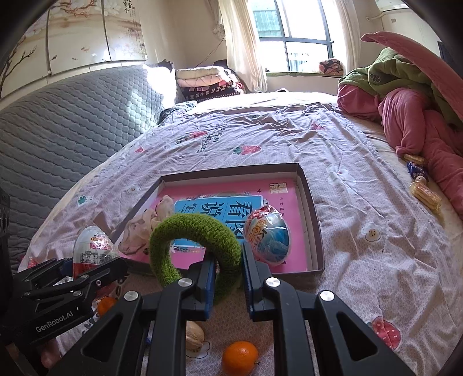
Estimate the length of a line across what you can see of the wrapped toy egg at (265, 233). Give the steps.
Physical size ≈ 6.5 cm
Edges: (254, 210), (281, 264)
Apparent size = sqrt((281 - 254)^2 + (264 - 210)^2) = 60 px
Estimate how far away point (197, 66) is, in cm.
206.8
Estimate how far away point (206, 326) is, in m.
0.15
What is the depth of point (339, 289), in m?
0.15
